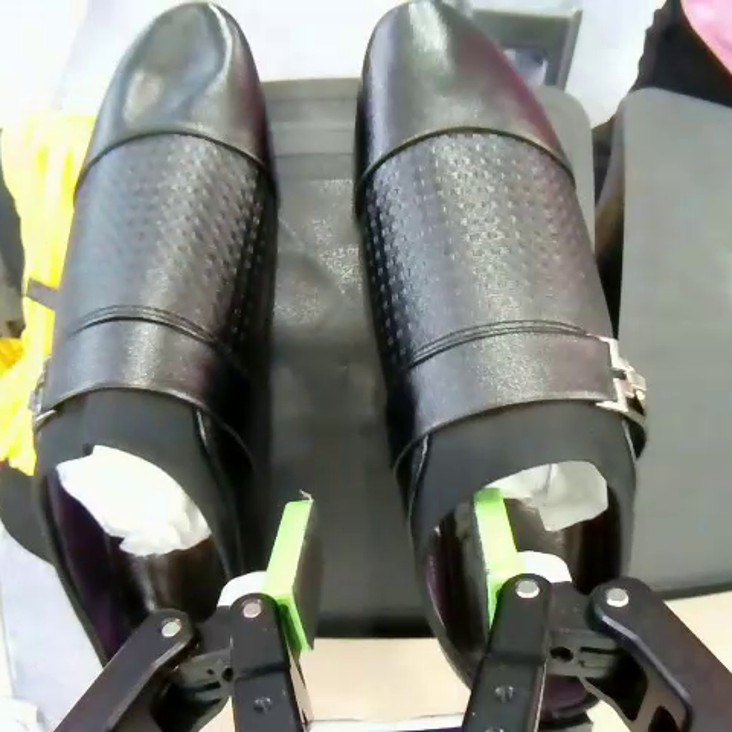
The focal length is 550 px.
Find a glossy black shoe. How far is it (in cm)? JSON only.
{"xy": [484, 285], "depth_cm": 15.8}
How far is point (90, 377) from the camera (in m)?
0.139
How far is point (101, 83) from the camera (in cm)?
128.1
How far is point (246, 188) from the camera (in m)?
0.181
